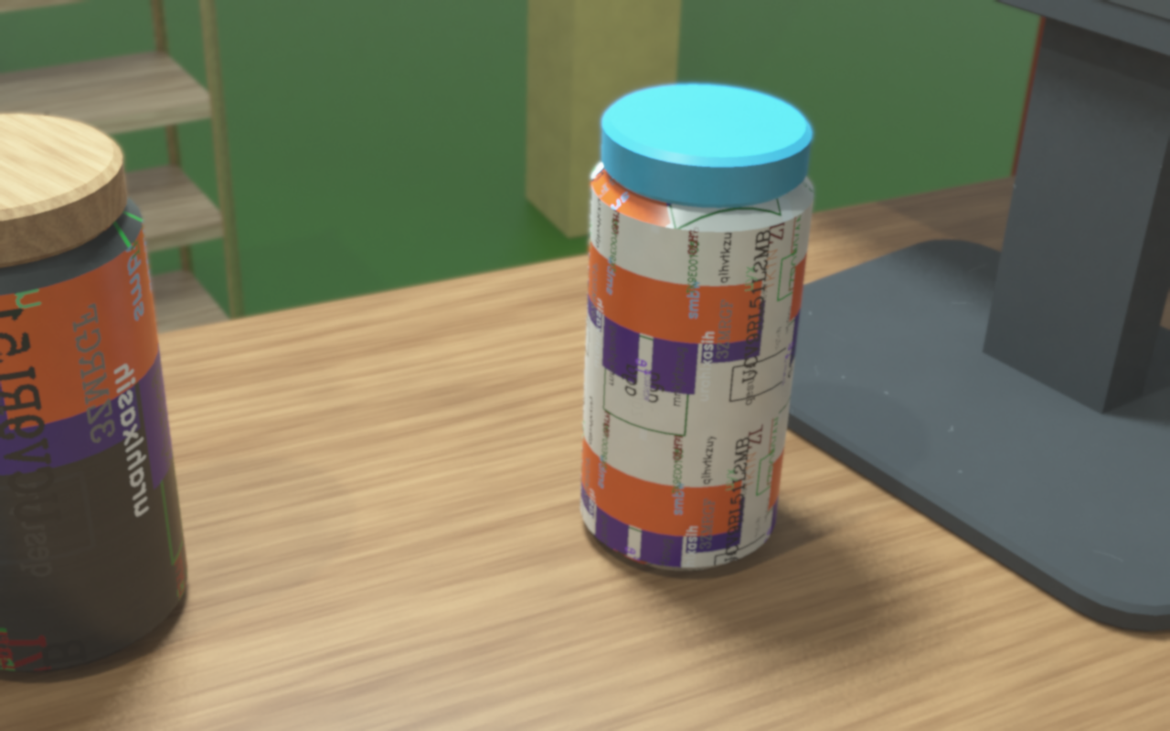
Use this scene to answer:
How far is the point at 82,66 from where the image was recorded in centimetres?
171.9

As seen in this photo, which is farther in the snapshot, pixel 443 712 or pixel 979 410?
pixel 979 410

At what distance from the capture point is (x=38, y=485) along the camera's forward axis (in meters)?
0.39

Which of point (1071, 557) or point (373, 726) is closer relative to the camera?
point (373, 726)

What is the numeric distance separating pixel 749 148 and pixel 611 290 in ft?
0.19

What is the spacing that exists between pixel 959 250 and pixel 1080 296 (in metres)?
0.13

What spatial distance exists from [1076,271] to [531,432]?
7.99 inches

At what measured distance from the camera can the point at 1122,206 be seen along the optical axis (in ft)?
1.69

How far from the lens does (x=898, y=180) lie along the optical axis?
118.59 inches

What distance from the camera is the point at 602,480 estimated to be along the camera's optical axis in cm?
46.7

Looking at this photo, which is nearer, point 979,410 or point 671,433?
point 671,433

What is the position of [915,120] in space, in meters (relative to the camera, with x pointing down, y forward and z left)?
(-0.538, 3.304, -0.724)

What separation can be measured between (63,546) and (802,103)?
3.10 meters

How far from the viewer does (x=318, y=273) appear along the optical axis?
258.6 centimetres

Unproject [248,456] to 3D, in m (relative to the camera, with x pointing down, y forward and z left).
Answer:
(0.032, 0.525, 0.117)

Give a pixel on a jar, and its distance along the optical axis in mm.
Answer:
(692, 322), 424 mm

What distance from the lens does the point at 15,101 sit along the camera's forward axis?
1618 millimetres

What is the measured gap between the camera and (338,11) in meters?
3.85
